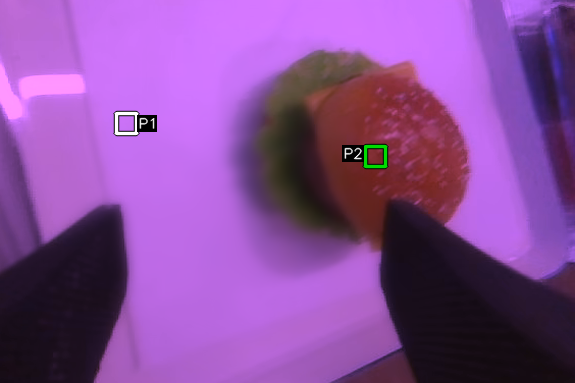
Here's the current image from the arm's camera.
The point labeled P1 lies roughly 6.1 in from the fingertips.
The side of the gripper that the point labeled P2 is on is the right.
